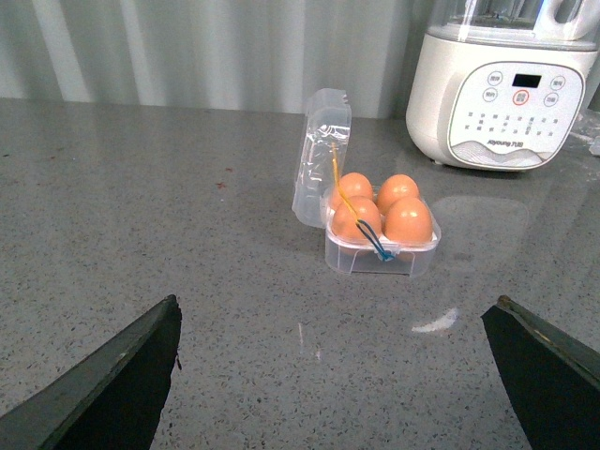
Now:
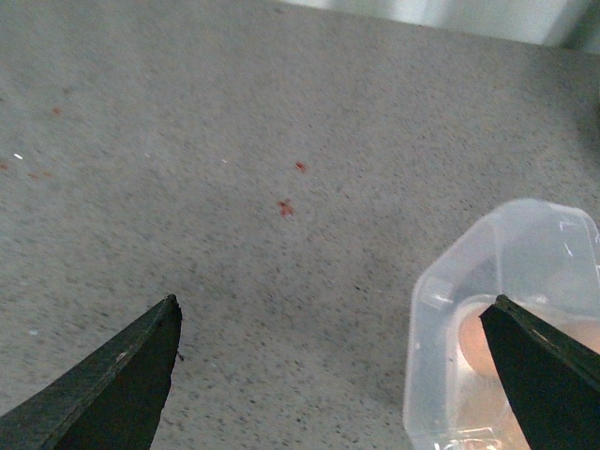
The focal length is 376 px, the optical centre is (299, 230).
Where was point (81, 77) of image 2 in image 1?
[67, 143]
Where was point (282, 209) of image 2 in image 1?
[219, 186]
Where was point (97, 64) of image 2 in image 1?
[78, 137]
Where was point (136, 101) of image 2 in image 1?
[110, 151]
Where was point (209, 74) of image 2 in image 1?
[162, 138]
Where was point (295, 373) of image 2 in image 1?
[234, 244]
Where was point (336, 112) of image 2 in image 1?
[250, 148]
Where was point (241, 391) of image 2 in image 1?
[200, 253]
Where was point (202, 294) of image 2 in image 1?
[169, 221]
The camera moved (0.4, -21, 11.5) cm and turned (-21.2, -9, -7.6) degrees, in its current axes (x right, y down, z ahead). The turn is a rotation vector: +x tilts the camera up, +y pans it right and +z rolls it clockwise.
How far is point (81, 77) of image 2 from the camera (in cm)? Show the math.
Match in image 1: (67, 143)
Lens distortion: small
Corrected for the turn = (67, 143) rotated by (21.2, 9, 7.6) degrees = (133, -41)
Shift in y = -41 - 77 = -118 px
Pixels from centre = -41 - 230 = -271 px
Depth = (focal length * move down - pixels from centre * move ahead) / shift = (376 * (-21) - (-271) * 11.5) / (-118) = (-7896 - (-3116.5)) / (-118) = -4779.5 / (-118) = 40.5 cm
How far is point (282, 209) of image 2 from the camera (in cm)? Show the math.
Match in image 1: (219, 186)
Lens distortion: small
Corrected for the turn = (219, 186) rotated by (21.2, 9, 7.6) degrees = (291, 26)
Shift in y = 26 - 209 = -183 px
Pixels from centre = 26 - 230 = -204 px
Depth = (focal length * move down - pixels from centre * move ahead) / shift = (376 * (-21) - (-204) * 11.5) / (-183) = (-7896 - (-2346)) / (-183) = -5550 / (-183) = 30.3 cm
